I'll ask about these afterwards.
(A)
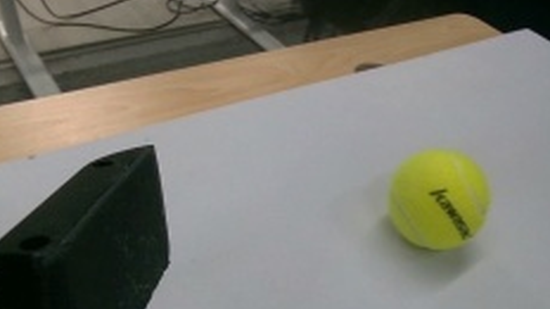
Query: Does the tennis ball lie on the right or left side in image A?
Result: right
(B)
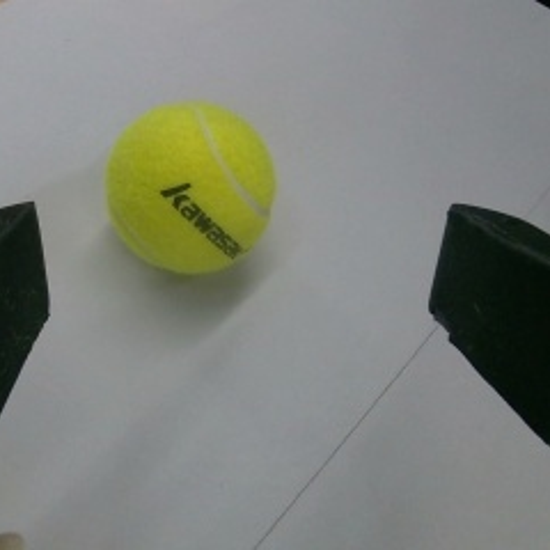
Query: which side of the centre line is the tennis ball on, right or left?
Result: left
